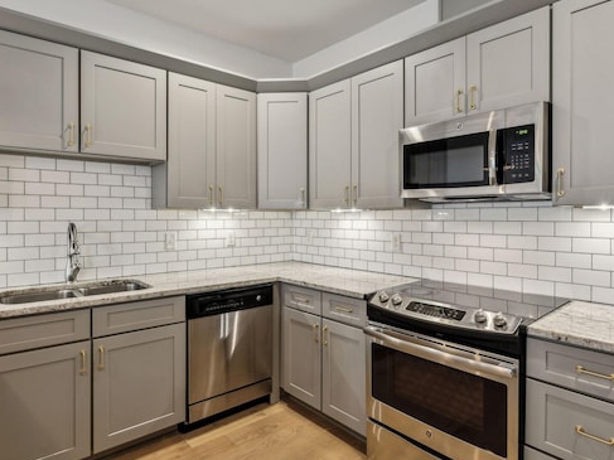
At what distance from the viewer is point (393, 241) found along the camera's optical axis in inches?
117

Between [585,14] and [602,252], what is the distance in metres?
1.09

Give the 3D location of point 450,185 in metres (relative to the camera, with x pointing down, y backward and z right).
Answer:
(-0.23, -2.18, 0.76)

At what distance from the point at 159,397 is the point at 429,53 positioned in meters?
2.52

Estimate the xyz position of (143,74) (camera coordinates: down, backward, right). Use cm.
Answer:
(-99, -261, -104)

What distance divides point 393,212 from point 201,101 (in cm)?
157

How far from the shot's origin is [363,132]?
2720 millimetres

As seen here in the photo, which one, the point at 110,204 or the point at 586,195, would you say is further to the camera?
the point at 110,204

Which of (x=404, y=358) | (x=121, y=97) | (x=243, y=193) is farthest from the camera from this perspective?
(x=243, y=193)

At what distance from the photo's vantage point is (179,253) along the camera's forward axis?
315cm

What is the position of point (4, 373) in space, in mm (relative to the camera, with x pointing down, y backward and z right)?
(668, -1949, -1408)

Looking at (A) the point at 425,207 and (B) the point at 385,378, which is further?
(A) the point at 425,207

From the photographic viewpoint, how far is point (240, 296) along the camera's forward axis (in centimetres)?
275

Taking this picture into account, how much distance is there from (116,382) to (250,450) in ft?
2.80

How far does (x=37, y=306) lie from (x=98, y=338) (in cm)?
35

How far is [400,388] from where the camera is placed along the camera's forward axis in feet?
7.00

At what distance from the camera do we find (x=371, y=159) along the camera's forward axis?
8.79 ft

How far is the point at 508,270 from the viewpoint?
237 cm

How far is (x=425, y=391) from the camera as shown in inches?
79.5

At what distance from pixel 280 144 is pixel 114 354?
5.95 feet

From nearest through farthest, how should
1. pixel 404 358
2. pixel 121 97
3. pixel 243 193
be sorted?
pixel 404 358, pixel 121 97, pixel 243 193

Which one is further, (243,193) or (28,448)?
(243,193)

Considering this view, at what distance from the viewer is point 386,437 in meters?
2.21
